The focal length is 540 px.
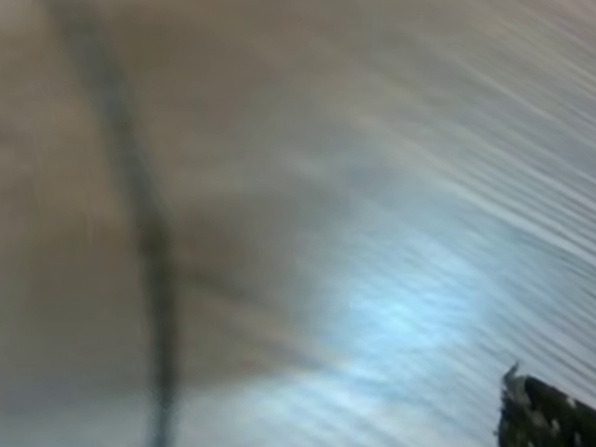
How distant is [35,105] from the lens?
0.665ft

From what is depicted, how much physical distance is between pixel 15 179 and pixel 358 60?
0.145 metres

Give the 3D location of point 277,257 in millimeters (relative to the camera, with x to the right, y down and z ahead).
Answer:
(-9, 13, 215)

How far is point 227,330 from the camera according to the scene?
212mm

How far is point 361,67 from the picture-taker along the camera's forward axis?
22.0 centimetres

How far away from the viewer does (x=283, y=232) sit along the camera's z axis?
21.6cm

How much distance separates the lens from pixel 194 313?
0.691ft

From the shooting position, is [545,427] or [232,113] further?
[232,113]

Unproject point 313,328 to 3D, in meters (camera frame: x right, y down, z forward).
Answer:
(0.006, 0.042, 0.217)

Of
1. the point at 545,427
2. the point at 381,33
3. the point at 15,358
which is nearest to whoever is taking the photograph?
the point at 545,427

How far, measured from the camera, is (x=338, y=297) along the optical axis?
21.8 centimetres

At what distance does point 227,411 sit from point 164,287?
2.16 inches

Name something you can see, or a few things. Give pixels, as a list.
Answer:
- blurred loose cable [148,244]

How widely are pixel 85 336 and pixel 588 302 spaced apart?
0.668ft

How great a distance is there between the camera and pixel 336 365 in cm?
21.8

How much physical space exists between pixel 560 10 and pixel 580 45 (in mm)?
17

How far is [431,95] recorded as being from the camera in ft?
0.734
